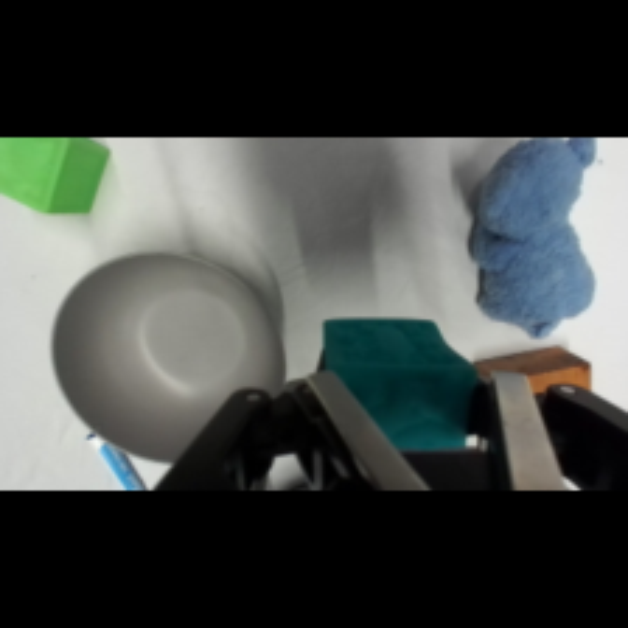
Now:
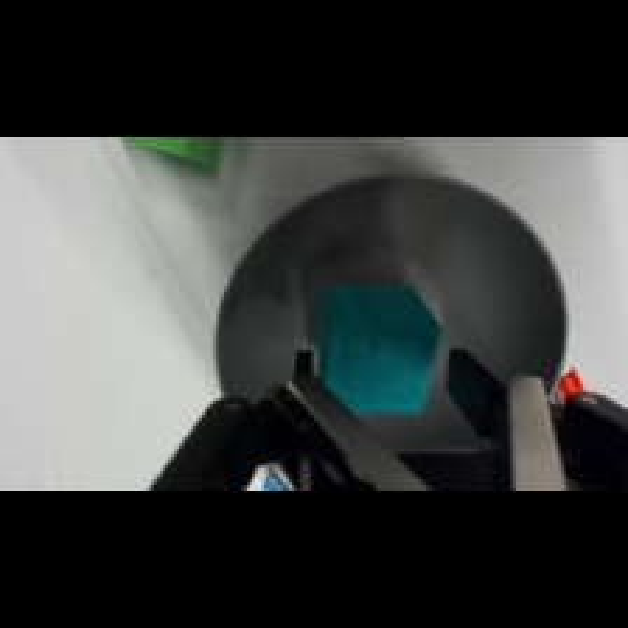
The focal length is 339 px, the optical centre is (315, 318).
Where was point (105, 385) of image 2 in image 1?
out of view
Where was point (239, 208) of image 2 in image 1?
[106, 244]
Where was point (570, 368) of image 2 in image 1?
hidden
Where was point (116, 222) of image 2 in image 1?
[12, 236]
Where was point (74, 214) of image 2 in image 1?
out of view
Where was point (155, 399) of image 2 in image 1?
[26, 370]
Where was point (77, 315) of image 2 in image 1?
out of view
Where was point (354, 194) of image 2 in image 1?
[161, 257]
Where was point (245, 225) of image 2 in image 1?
[109, 256]
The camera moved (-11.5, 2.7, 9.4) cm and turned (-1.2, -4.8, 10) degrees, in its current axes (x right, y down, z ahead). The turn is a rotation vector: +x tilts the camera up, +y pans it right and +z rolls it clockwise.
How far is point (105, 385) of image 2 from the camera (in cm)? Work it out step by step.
Match in image 1: out of view, so can't triangulate
Depth ≈ 24.0 cm
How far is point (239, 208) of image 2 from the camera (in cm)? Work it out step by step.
Match in image 1: (106, 244)
Lens distortion: small
Corrected for the turn = (106, 244) rotated by (1.2, 4.8, -10) degrees = (133, 274)
Shift in x = 133 − 239 = -106 px
Pixels from centre = 133 − 315 = -182 px
Depth = (focal length × move right − pixels from centre × move ahead) / shift = (339 × (-11.5) − (-182) × 9.4) / (-106) = (-3898.5 − (-1710.8)) / (-106) = -2187.7 / (-106) = 20.6 cm
